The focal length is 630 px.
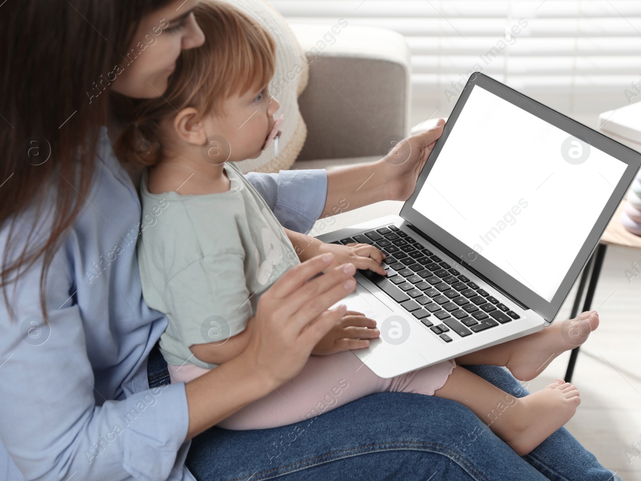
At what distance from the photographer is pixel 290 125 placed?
147 cm

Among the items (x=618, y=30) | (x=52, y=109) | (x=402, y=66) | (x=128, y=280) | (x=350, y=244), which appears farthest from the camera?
(x=618, y=30)

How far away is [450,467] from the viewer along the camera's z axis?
0.74m

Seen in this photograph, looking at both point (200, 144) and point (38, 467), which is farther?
point (200, 144)

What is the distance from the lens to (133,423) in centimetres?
67

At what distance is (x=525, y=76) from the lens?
248 centimetres

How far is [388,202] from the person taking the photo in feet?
4.74

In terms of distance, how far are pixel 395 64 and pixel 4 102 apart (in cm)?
117

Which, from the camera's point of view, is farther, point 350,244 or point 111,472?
point 350,244

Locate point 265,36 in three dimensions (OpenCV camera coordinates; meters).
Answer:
(-0.07, -0.26, 0.80)

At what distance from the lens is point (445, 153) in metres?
1.05

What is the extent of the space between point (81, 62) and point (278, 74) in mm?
868

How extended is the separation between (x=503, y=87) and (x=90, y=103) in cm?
63

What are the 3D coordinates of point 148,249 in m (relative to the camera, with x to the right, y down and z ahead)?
(-0.21, 0.01, 0.76)

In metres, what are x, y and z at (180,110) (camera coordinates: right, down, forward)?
(-0.17, -0.16, 0.75)

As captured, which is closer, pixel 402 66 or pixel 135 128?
pixel 135 128

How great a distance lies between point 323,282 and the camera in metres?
0.67

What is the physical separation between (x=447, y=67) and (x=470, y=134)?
5.08 feet

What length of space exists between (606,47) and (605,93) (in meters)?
0.17

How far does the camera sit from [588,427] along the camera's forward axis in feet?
4.72

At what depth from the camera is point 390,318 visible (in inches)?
34.6

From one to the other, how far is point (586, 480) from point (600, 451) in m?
0.61

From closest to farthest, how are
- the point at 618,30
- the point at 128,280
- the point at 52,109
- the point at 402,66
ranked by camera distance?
the point at 52,109, the point at 128,280, the point at 402,66, the point at 618,30
